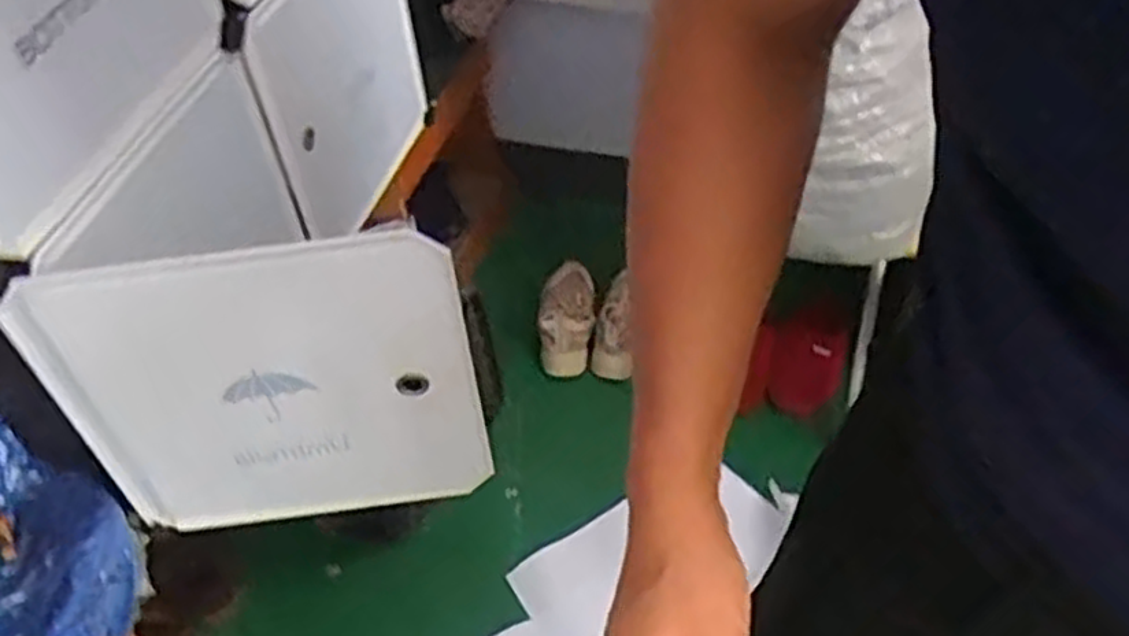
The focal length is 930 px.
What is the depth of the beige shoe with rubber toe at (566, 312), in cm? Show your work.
Opposite edges: (566, 260), (566, 379)
Real span ≈ 22.1 cm
Span in the image = 379 − 260 = 119 px
Depth = focal length × real span ÷ span in the image = 930 × 22.1 ÷ 119 = 172.7 cm
